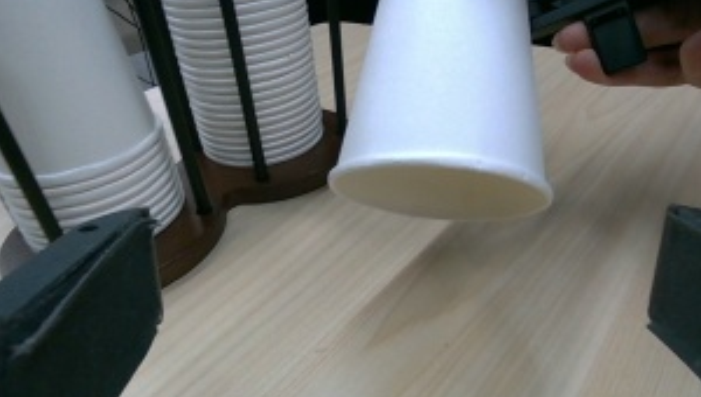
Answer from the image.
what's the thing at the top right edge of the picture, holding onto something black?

it's a person's hand, with just some fingers showing.

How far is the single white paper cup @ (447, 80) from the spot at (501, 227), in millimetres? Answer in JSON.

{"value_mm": 111}

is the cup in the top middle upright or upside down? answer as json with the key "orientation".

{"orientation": "upside down"}

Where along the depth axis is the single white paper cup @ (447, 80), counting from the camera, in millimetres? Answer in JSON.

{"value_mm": 155}

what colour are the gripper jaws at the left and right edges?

the gripper jaws are a dark grey, almost black.

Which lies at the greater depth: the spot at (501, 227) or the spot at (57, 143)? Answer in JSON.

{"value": "spot at (501, 227)"}

